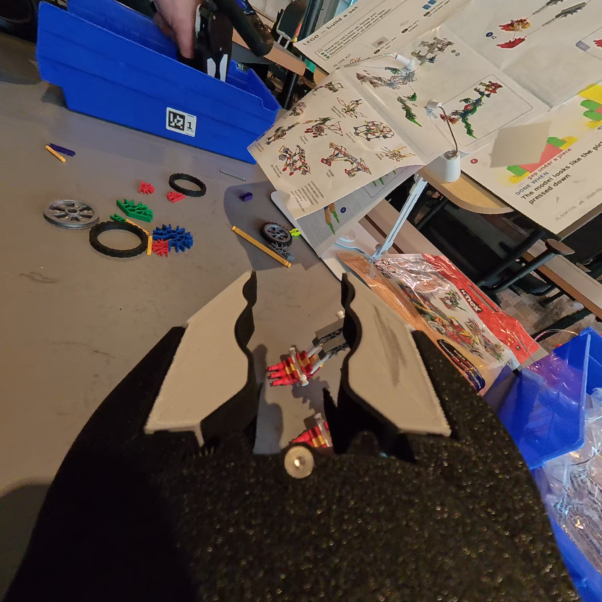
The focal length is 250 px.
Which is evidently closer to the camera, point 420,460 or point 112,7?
point 420,460

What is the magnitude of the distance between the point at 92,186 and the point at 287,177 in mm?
209

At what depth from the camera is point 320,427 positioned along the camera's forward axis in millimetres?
189

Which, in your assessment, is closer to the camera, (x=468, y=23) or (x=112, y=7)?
(x=468, y=23)

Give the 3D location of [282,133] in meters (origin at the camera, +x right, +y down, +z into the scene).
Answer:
(-0.021, -0.186, 0.281)

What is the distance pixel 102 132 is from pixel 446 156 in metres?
0.430

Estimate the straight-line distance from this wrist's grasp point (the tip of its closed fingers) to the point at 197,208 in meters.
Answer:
0.236

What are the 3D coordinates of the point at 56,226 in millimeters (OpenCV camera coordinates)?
(-214, -65, 221)

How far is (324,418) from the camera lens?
0.695ft

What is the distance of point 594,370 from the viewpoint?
1.102 feet

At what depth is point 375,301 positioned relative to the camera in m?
0.109

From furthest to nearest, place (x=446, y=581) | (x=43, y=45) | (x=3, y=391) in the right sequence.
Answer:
(x=43, y=45) → (x=3, y=391) → (x=446, y=581)

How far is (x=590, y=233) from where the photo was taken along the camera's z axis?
167.1cm

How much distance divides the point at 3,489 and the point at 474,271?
5.062ft

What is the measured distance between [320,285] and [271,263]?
0.068 m

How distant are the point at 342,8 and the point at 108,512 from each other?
302.94 inches

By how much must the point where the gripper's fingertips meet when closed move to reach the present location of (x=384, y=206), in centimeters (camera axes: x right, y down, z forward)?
(21.0, -22.3, 48.5)

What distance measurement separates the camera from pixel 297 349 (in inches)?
9.59

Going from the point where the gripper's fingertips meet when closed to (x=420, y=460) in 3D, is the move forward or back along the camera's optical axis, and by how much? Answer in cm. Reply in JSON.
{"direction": "back", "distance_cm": 9.7}

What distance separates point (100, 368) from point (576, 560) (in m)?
0.334

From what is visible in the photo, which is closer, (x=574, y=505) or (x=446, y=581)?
(x=446, y=581)

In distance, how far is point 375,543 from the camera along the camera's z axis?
0.135 feet

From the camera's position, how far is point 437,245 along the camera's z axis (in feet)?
4.592

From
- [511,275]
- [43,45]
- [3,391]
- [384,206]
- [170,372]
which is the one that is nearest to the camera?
[170,372]

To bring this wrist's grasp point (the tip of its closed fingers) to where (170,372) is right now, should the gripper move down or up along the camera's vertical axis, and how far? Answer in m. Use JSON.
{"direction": "down", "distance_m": 0.036}

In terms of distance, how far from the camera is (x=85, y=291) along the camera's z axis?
0.196 m

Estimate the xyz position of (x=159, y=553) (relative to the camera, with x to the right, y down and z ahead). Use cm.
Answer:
(-2.2, 4.0, 4.0)
